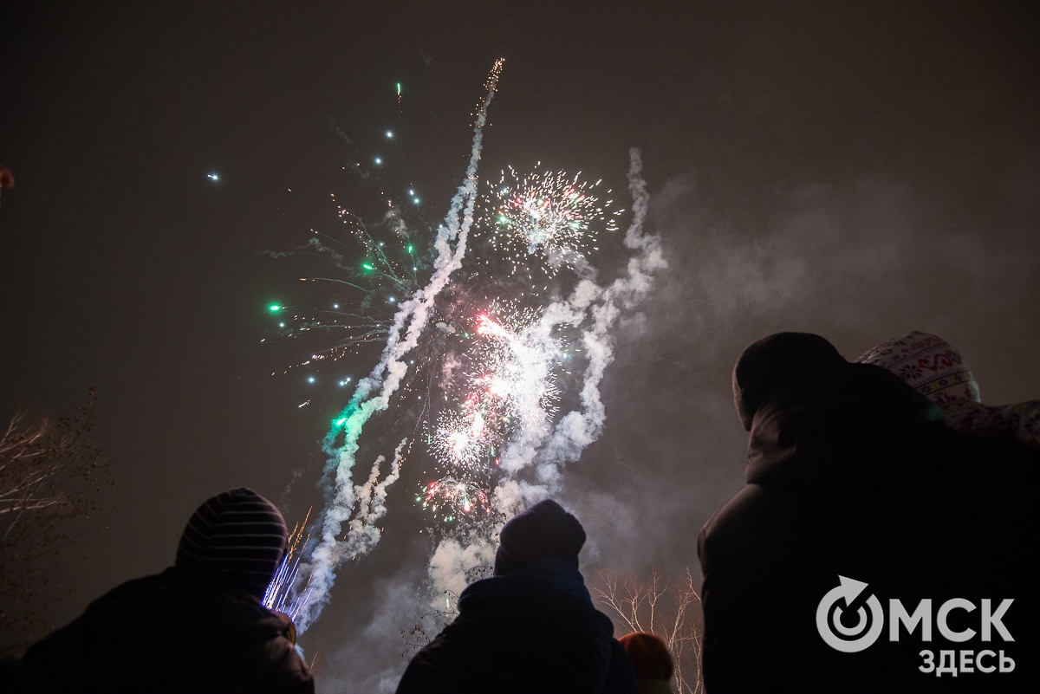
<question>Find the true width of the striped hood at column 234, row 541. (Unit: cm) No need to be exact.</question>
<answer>20 cm</answer>
